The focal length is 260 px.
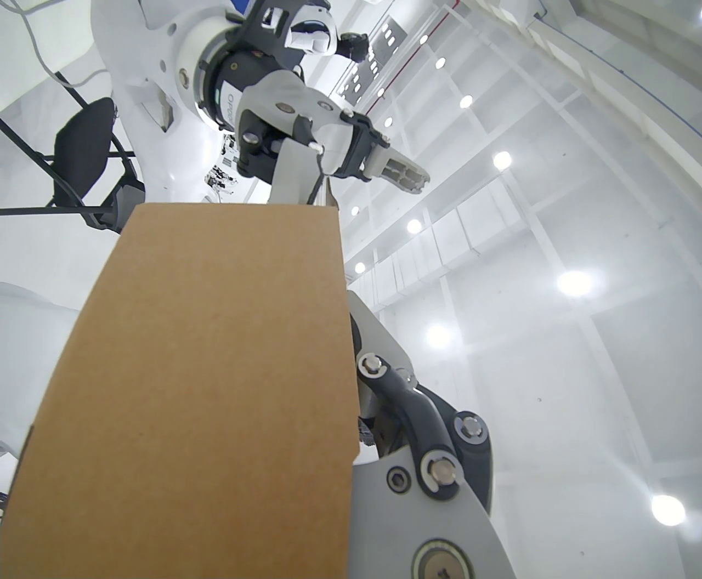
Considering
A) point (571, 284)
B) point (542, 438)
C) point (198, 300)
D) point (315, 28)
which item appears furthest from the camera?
point (571, 284)

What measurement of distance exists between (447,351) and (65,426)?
15.334 feet

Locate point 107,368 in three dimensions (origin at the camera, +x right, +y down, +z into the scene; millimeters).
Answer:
(-58, 18, 62)

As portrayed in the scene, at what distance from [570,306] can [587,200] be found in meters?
1.55

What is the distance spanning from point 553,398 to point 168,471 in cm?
413.3

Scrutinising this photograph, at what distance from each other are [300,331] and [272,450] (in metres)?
0.03

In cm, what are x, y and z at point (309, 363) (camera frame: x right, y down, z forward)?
(-0.9, 1.7, 6.9)

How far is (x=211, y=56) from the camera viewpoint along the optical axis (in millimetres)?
156

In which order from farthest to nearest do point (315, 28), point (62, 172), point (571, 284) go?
point (571, 284), point (315, 28), point (62, 172)

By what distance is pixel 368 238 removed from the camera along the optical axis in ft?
20.41

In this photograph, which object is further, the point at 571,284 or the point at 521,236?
the point at 521,236

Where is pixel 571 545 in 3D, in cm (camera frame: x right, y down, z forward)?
(241.3, 261.6, 239.3)

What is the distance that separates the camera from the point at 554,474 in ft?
9.01

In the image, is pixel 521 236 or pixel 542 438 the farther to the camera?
pixel 521 236

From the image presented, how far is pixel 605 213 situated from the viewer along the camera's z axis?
3242 millimetres

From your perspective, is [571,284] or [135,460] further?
[571,284]

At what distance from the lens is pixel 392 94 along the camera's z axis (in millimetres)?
7157

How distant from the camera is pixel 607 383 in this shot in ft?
8.79

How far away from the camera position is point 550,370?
3.17 meters

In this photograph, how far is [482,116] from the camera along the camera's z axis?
5.01 m

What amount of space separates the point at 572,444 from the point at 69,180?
181.38 inches

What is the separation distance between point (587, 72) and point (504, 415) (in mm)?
5032

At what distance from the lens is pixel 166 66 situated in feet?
0.53
